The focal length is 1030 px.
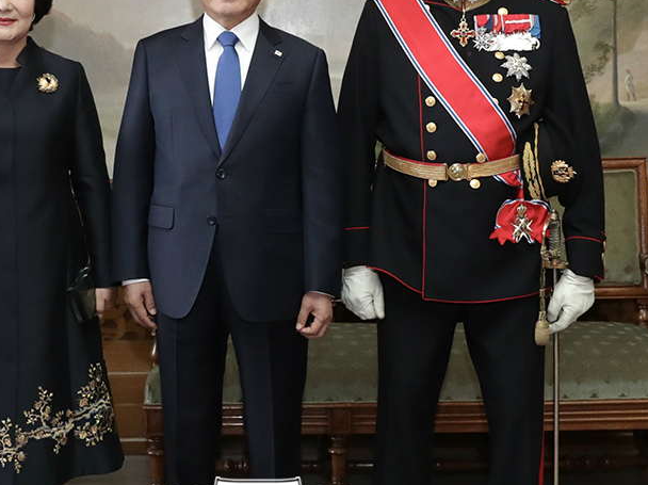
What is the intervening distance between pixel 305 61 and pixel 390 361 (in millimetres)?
728

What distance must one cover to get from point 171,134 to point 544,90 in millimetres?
851

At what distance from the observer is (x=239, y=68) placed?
2289 mm

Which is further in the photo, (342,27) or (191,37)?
(342,27)

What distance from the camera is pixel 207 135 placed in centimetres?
224

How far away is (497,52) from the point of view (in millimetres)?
2334

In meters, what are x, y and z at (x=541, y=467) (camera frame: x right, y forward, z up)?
(0.51, 2.48, -0.52)

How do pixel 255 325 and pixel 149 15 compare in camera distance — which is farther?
pixel 149 15

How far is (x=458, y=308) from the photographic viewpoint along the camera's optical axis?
243cm

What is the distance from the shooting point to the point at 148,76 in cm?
231

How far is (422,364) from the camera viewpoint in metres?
2.43

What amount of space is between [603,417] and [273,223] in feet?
4.50

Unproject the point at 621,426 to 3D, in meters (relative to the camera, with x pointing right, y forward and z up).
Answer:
(0.87, 3.12, -0.54)

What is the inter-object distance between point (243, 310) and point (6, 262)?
540mm

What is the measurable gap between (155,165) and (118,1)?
1551 millimetres

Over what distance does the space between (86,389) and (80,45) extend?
172cm

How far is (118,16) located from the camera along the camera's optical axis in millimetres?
3661

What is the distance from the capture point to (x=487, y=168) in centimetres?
233

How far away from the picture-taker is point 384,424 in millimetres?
2483

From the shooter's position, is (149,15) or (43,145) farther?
(149,15)

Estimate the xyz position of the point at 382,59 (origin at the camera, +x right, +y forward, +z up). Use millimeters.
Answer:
(134, 2387, 425)
